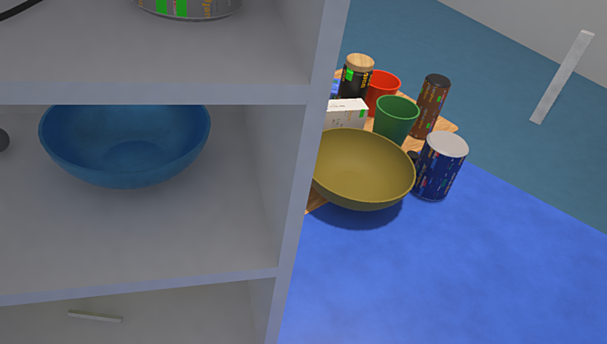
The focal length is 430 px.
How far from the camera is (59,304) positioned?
526 mm

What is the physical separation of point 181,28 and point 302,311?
1.347ft

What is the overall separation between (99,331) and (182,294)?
101 mm

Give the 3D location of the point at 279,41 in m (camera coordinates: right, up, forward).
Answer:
(-0.017, 0.093, 0.309)

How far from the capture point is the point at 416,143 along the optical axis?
922 millimetres

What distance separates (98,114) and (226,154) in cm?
14.5

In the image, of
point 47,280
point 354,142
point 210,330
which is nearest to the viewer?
point 47,280

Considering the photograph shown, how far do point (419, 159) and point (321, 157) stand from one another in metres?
0.18

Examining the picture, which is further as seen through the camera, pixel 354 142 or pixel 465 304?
pixel 354 142

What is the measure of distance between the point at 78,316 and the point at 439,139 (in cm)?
59.7

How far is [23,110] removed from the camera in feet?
1.62

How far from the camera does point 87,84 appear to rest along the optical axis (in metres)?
0.24

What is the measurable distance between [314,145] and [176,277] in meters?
0.17

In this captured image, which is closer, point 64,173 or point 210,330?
point 64,173

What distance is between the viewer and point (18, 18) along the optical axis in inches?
10.89

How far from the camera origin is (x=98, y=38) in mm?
273

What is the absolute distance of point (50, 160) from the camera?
44.6cm

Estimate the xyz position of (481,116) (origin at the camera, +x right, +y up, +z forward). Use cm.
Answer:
(100.4, 31.3, 244.8)

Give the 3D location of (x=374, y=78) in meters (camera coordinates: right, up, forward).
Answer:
(0.162, 0.213, 0.989)

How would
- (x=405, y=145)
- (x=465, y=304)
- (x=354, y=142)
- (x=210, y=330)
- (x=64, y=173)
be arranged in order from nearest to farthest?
(x=64, y=173), (x=210, y=330), (x=465, y=304), (x=354, y=142), (x=405, y=145)

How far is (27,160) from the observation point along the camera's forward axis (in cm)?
44.2

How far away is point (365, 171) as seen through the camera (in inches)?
32.15
